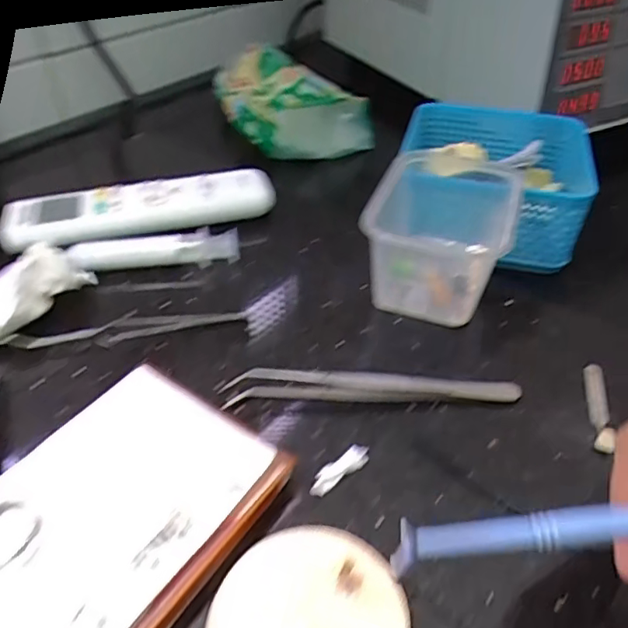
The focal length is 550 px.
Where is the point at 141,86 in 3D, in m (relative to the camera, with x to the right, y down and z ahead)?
(-0.303, -0.400, 0.965)

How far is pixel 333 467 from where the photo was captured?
0.807ft

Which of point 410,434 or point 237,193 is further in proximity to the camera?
point 237,193

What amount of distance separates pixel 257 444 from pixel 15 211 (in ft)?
0.86

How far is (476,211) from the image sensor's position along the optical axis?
0.36 meters

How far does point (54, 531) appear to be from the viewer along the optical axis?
0.20 meters

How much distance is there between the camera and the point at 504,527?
0.14 meters

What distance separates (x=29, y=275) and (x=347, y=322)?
17.7cm

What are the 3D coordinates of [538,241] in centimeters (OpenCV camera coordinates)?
(15.2, -4.9, 37.1)

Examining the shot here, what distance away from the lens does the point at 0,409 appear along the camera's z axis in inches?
11.02

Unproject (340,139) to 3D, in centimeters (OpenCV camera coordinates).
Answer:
(2.4, -16.3, 51.2)

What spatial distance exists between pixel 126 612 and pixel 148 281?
8.48 inches

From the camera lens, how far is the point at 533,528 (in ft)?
0.44

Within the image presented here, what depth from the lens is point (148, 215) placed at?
37.4 cm

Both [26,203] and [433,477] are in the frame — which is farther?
[26,203]

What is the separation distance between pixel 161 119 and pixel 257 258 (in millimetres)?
310

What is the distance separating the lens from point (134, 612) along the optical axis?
0.19m

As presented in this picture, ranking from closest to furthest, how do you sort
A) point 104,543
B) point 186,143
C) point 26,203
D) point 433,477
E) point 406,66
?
point 104,543, point 433,477, point 26,203, point 186,143, point 406,66

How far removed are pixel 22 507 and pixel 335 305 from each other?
19.0 centimetres

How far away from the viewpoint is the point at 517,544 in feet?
0.43

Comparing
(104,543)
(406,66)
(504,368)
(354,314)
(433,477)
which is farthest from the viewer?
(406,66)

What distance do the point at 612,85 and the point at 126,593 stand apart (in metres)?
0.53

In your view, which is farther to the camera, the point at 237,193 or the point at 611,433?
the point at 237,193
